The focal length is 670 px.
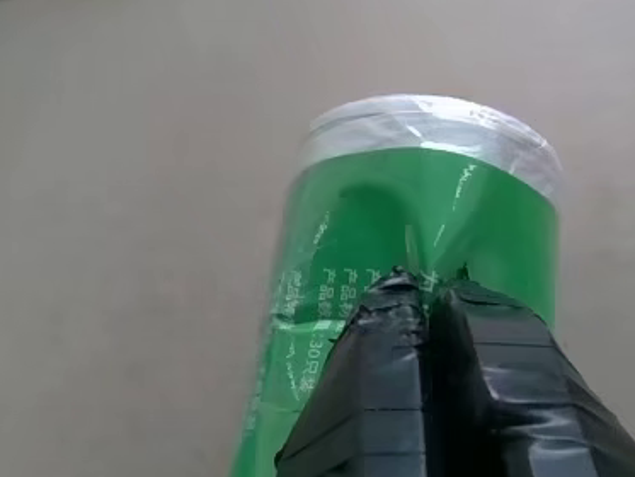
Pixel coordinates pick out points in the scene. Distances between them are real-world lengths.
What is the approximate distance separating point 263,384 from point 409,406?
0.060 metres

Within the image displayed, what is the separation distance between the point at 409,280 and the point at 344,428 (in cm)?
3.6

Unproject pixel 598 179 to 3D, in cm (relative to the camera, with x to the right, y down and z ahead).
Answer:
(6.4, -1.3, 15.0)

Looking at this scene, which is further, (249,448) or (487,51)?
(487,51)

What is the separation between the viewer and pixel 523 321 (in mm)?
75

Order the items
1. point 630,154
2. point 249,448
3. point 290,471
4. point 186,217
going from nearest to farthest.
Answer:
point 290,471, point 249,448, point 630,154, point 186,217

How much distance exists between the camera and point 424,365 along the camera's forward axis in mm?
70

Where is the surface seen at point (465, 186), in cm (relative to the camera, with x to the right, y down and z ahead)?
(2.5, -0.9, 11.3)

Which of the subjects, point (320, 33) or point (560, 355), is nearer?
point (560, 355)

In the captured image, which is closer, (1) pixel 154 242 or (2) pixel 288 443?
(2) pixel 288 443

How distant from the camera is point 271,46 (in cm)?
20.7

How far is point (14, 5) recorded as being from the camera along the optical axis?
26.6 cm

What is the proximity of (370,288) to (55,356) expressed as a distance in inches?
4.94

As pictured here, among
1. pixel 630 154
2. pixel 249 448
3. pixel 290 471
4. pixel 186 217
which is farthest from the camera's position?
pixel 186 217

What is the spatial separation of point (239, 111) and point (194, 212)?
34 mm

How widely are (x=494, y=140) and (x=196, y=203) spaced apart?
0.099 metres

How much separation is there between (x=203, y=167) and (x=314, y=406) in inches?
5.29

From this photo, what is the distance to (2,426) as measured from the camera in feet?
0.606

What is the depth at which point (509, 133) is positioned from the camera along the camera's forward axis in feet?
0.391

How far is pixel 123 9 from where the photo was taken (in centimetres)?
24.1

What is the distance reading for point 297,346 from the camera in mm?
116

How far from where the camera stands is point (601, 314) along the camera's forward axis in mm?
136

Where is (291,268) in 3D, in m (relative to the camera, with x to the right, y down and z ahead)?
(-0.005, 0.005, 0.123)
